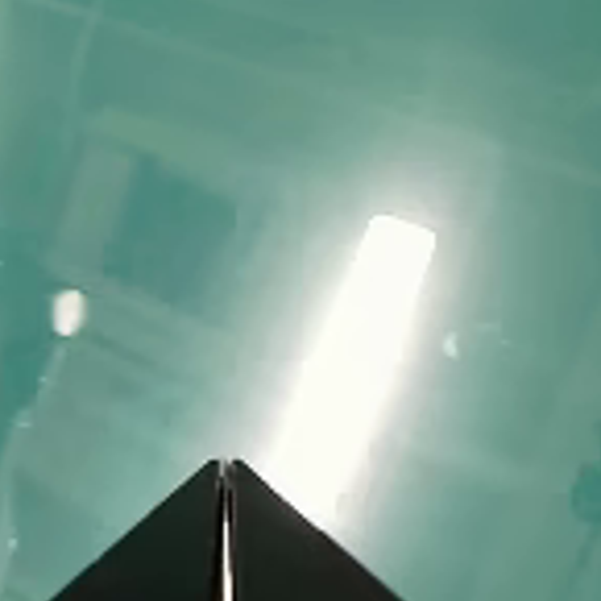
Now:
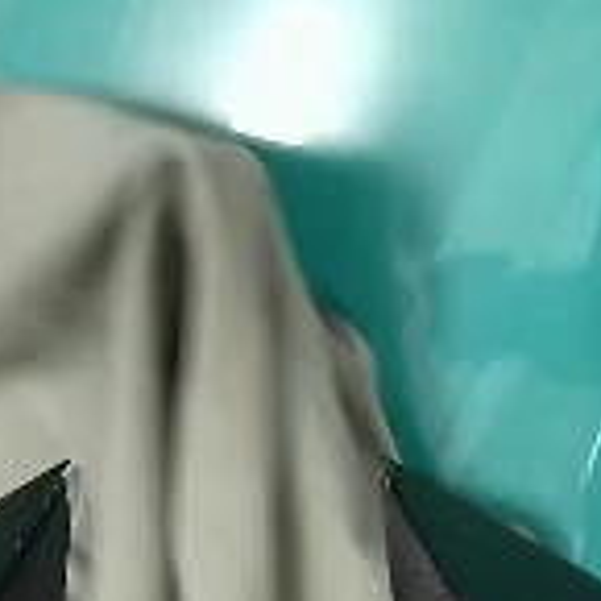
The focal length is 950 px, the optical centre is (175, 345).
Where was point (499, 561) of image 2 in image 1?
on the gripper
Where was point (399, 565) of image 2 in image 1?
on the gripper
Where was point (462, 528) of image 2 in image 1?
on the gripper
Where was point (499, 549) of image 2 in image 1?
on the gripper
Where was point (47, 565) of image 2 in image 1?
on the gripper
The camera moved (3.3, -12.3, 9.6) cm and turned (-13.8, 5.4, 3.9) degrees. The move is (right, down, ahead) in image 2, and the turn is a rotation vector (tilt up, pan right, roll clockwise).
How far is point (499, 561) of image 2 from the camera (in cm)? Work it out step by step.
Match in image 1: it moves with the camera, so can't triangulate
Estimated depth ≈ 12.3 cm
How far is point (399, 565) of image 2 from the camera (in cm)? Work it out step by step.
Match in image 1: it moves with the camera, so can't triangulate
Estimated depth ≈ 15.9 cm
